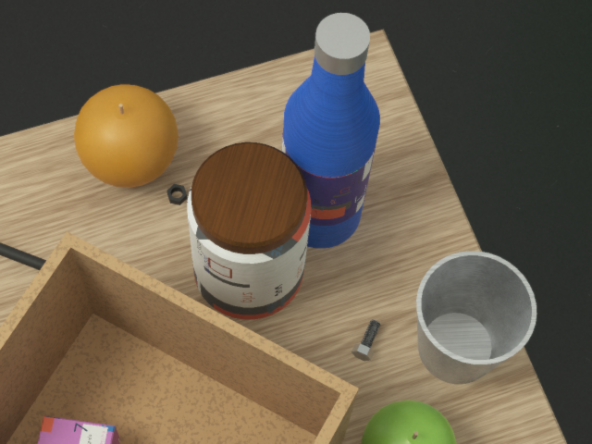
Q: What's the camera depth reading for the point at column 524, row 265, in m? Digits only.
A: 1.764
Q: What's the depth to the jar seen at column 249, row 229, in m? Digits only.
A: 0.734
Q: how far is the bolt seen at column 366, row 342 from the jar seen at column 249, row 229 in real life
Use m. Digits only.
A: 0.148
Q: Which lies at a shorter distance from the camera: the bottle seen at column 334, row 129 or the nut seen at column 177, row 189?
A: bottle
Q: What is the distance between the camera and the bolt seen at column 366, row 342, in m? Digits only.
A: 0.833
